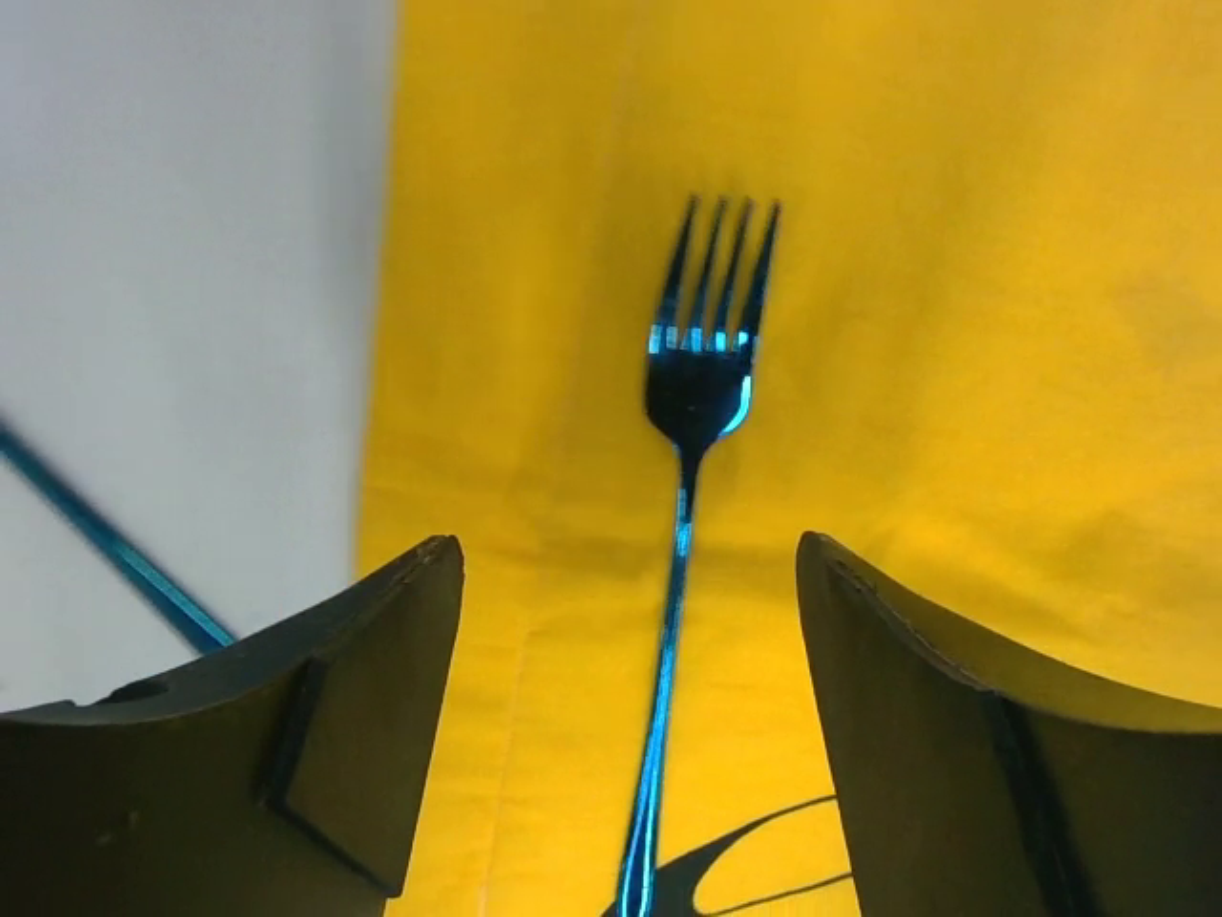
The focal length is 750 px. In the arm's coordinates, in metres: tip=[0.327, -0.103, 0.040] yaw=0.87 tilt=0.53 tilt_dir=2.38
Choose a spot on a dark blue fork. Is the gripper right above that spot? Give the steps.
Dark blue fork: pixel (699, 392)
Where the gripper would land: (622, 501)
Error right in the picture ≈ 0.018 m
Error up in the picture ≈ 0.027 m
Picture right, in the arm's axes = (cos(yaw), sin(yaw)) = (cos(0.87), sin(0.87)) = (0.645, 0.764)
Picture up, in the arm's axes = (-sin(yaw), cos(yaw)) = (-0.764, 0.645)
Move = error right × picture right + error up × picture up = 0.018 × (0.645, 0.764) + 0.027 × (-0.764, 0.645) = (-0.009, 0.031) m
Goal = tip + move = (0.327, -0.103) + (-0.009, 0.031) = (0.318, -0.072) m
Length of the move = √((-0.009)² + 0.031²) = 0.032 m
Lined up (within 0.02 m)? 0.032 ≥ 0.02, so no
